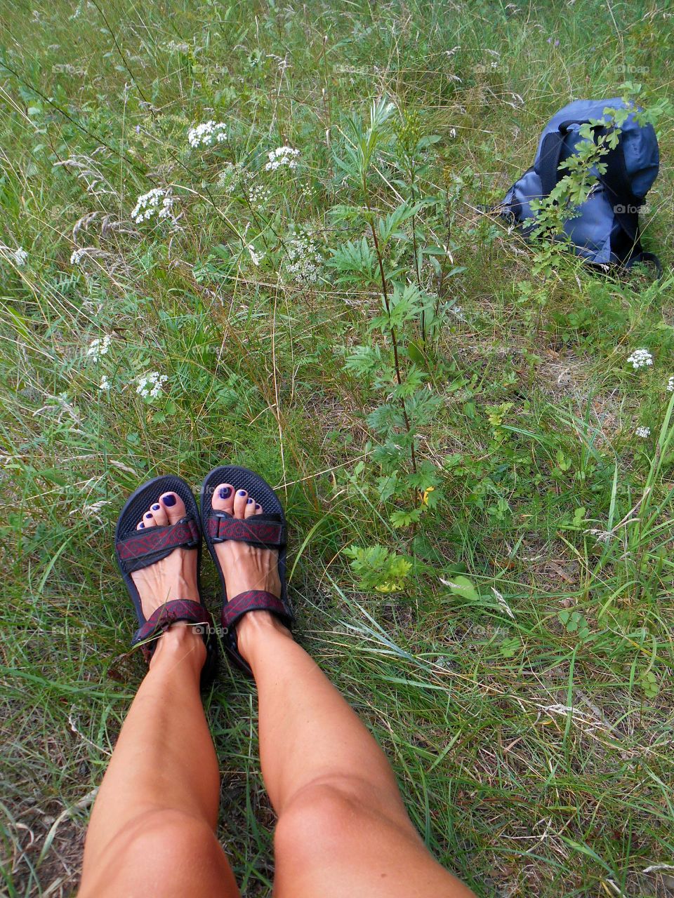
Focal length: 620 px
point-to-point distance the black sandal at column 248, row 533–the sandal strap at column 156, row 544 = 4.1 in
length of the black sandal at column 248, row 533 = 9.6 in
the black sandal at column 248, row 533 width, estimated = 3.4 in
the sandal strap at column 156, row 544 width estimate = 1.5 in
